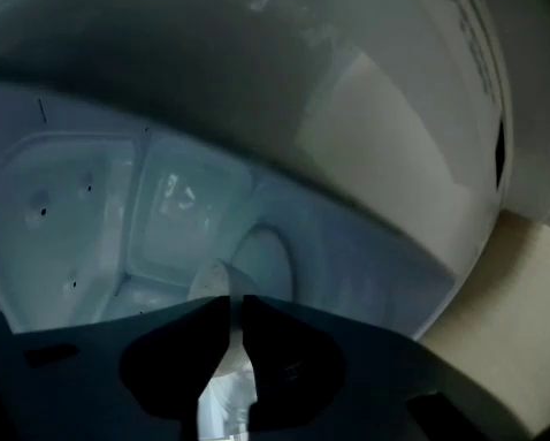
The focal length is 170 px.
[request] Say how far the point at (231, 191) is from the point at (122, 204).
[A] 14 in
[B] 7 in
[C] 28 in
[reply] B
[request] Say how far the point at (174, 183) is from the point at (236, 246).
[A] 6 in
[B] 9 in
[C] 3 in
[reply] A
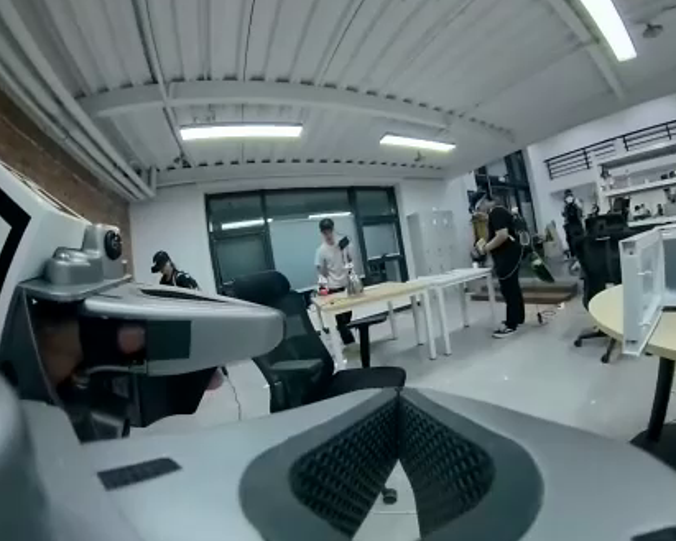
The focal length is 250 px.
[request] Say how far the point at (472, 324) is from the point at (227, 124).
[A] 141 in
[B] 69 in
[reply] A
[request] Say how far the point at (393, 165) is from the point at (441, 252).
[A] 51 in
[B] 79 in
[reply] B
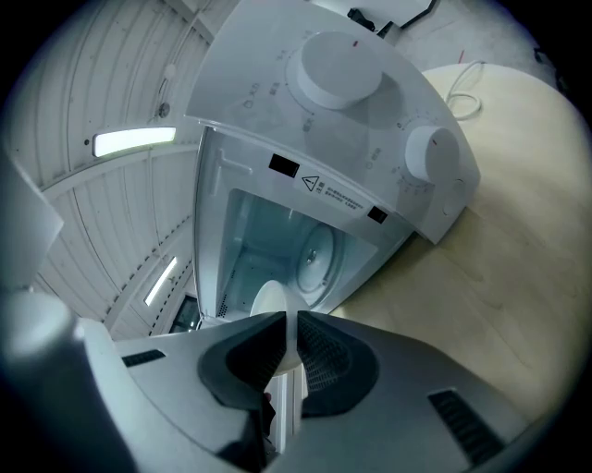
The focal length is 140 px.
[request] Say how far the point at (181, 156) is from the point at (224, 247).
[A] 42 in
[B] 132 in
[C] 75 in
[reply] B
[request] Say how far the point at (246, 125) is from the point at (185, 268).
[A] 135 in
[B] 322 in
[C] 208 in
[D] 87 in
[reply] C
